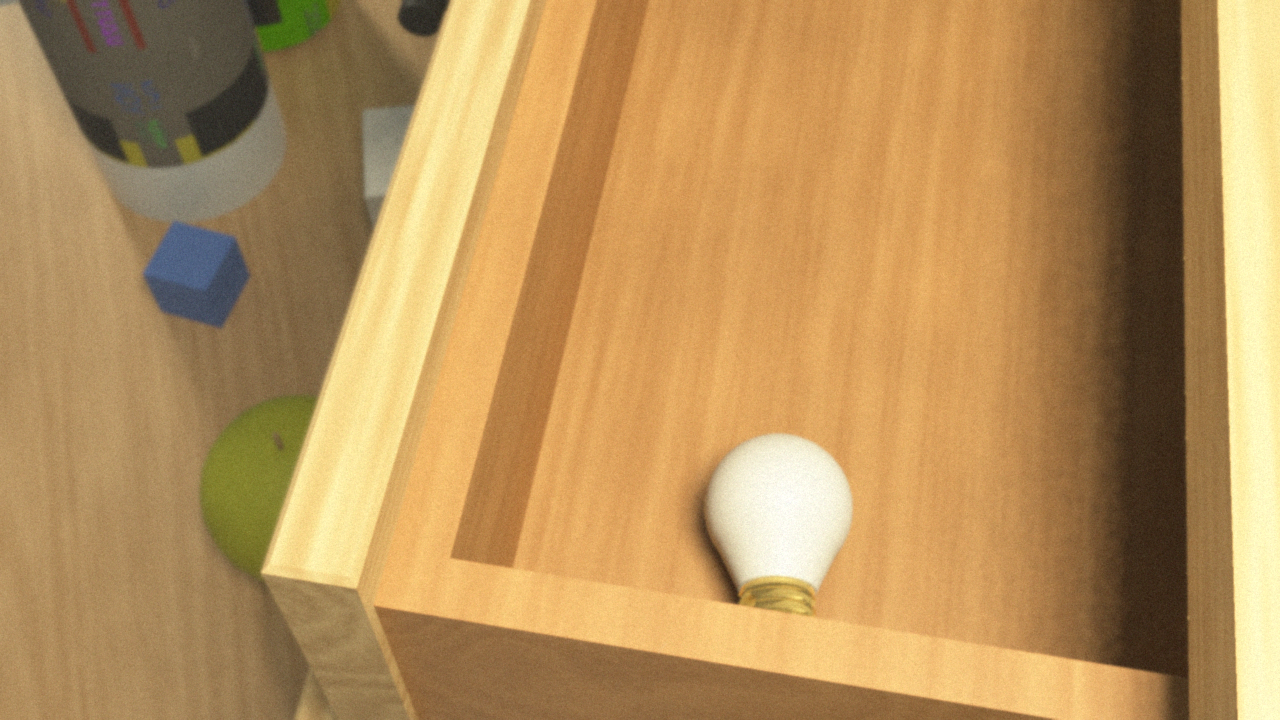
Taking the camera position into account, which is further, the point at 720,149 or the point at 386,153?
the point at 386,153

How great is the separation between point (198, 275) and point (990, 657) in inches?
20.91

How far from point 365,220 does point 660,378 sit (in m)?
0.469

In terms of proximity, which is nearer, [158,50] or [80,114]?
[158,50]

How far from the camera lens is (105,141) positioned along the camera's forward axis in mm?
671

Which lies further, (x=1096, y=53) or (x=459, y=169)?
(x=1096, y=53)

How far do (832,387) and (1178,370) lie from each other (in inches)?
2.40

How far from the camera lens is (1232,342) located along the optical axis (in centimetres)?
18.0

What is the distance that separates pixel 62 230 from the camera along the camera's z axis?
2.335ft

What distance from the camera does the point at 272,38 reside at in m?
0.755

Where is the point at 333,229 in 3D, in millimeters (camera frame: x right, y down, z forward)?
(-142, -61, 711)

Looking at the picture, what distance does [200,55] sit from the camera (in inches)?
25.11

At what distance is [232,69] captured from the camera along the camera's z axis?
66.0cm

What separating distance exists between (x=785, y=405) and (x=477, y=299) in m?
0.069

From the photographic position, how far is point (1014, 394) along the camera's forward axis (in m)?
0.267

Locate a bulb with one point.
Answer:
(778,520)

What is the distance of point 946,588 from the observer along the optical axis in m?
0.248

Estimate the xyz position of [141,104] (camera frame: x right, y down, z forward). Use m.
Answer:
(-0.209, -0.107, 0.644)
